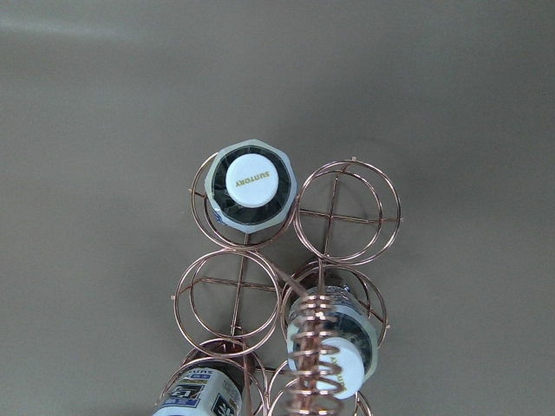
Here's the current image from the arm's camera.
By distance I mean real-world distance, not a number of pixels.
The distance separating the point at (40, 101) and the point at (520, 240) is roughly 544 mm.
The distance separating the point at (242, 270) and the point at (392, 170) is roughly 196 mm.
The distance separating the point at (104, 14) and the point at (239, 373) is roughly 412 mm.
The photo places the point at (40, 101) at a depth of 439 mm.
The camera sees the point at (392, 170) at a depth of 439 mm.
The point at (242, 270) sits 432 mm from the camera.
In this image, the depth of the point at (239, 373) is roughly 406 mm.
